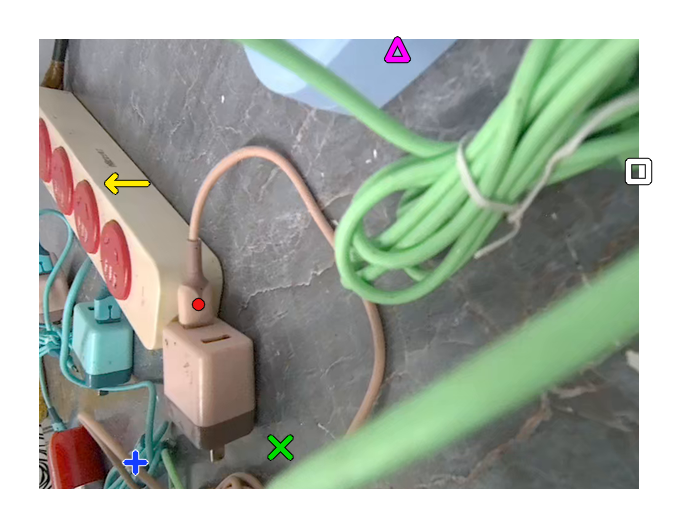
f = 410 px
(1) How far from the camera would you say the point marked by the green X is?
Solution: 0.190 meters
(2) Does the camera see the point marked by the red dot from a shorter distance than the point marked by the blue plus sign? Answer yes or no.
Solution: yes
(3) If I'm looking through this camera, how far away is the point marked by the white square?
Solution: 0.078 meters
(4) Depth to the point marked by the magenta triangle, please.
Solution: 0.106 meters
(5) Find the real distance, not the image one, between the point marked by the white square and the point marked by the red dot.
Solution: 0.176 meters
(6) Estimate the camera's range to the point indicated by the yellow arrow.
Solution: 0.254 meters
